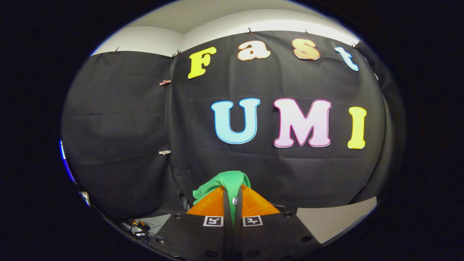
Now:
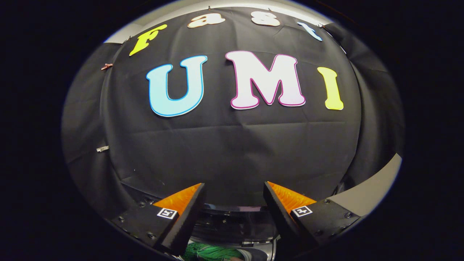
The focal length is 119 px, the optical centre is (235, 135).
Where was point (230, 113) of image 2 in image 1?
[272, 148]
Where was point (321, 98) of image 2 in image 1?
[345, 139]
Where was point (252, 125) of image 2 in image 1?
[286, 158]
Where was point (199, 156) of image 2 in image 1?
[246, 172]
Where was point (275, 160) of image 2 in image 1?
[296, 183]
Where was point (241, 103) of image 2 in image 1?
[281, 143]
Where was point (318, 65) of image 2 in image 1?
[350, 105]
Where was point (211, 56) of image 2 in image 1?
[263, 100]
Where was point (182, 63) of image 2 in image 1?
[240, 103]
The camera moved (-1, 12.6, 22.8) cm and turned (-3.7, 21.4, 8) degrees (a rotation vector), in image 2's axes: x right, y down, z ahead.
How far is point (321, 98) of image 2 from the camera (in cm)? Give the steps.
In image 1: (345, 139)
Lens distortion: too large to triangulate
Depth by eye ≈ 44.8 cm
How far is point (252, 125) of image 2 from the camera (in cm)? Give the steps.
In image 1: (286, 158)
Lens distortion: too large to triangulate
Depth by eye ≈ 47.2 cm
